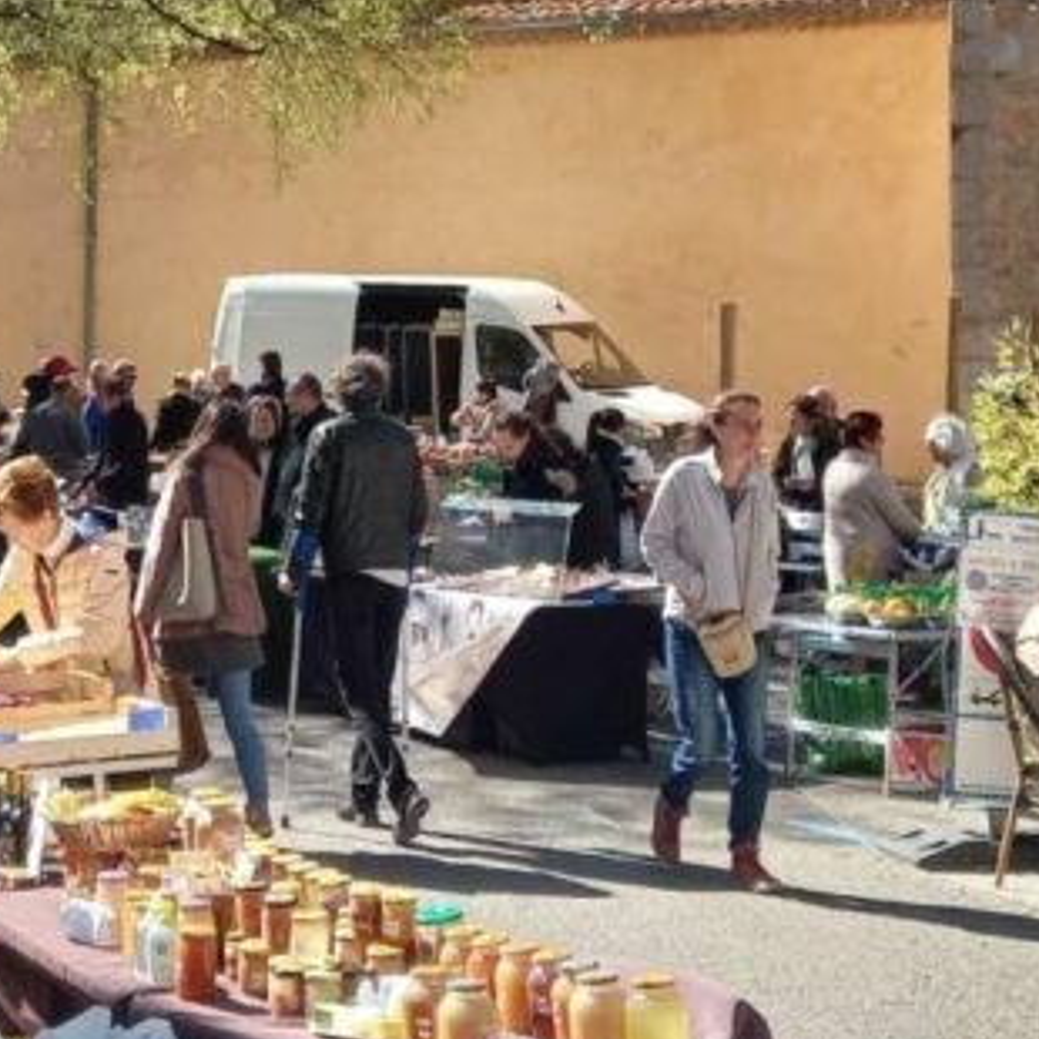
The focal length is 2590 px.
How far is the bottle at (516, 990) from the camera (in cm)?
473.0
